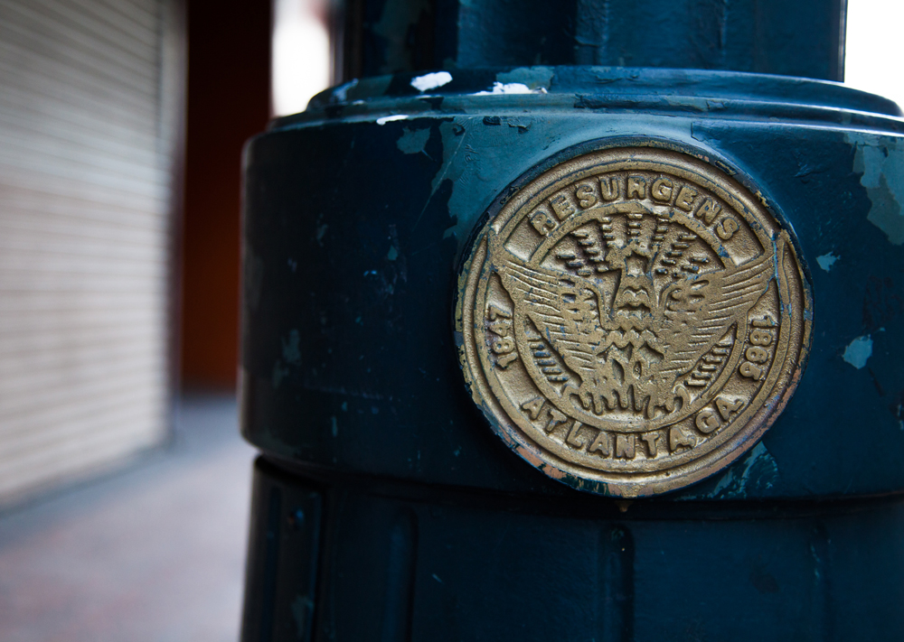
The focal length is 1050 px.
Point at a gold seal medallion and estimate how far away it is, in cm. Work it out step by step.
Location: (633, 321)
Opposite edges: (462, 353), (806, 285)
Span in the image = sqrt((806 - 462)^2 + (353 - 285)^2) = 351 px
Physical span: about 14.8 cm
Distance from the camera = focal length * physical span / span in the image = 1050 * 14.8 / 351 = 44.3 cm
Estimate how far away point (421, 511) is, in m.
0.465
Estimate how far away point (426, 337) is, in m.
0.453
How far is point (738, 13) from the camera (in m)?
0.483
